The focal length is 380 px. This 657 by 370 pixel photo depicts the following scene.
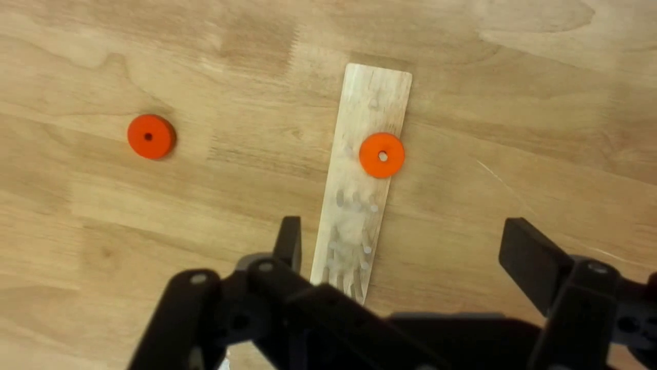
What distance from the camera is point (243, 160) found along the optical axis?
32.7 centimetres

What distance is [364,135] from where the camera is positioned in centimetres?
31.2

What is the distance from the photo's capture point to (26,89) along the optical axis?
12.14 inches

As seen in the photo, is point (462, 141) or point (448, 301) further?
point (448, 301)

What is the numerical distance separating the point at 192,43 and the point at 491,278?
1.108ft

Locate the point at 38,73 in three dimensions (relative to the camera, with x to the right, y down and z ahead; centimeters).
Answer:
(-23.6, -9.2, 30.5)

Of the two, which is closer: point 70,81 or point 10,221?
point 70,81

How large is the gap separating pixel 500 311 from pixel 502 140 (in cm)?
16.9

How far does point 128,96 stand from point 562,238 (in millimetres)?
404

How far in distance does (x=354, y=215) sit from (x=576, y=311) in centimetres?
24.7

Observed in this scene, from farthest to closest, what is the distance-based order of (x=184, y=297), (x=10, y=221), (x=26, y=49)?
(x=10, y=221) > (x=26, y=49) > (x=184, y=297)

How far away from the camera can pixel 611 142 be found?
0.327 meters

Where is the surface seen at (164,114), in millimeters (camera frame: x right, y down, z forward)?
(-139, -61, 315)

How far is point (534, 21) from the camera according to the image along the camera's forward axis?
0.300 meters

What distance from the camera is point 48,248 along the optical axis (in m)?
0.346

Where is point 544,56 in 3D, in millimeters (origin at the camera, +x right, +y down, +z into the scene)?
(175, -107, 307)

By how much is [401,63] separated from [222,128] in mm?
158

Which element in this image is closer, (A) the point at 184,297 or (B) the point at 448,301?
(A) the point at 184,297

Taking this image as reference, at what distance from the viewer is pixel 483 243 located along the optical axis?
35.1 cm

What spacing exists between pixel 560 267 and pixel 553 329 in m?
0.049

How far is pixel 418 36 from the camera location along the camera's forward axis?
30.2 centimetres

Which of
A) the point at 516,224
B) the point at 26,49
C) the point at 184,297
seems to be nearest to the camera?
the point at 184,297

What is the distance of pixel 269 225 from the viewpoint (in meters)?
0.343
